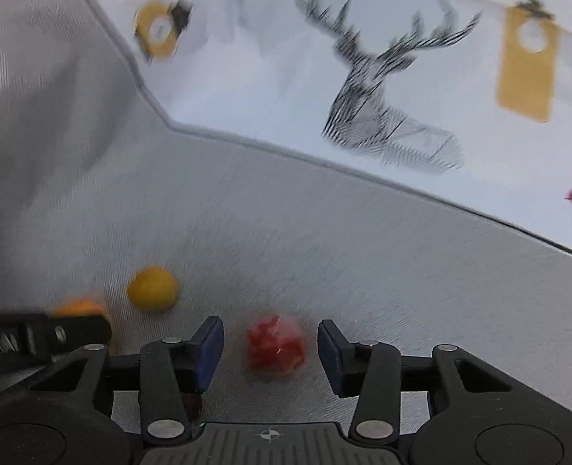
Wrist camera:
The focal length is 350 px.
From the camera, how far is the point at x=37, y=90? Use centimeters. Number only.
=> 19.1
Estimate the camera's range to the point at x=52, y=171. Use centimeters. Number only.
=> 23.0
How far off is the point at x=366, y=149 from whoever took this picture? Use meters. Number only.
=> 0.286
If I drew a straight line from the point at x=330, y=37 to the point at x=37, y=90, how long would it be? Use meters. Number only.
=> 0.274
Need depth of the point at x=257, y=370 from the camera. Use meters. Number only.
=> 0.177
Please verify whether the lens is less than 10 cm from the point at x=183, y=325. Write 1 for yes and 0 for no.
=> 0
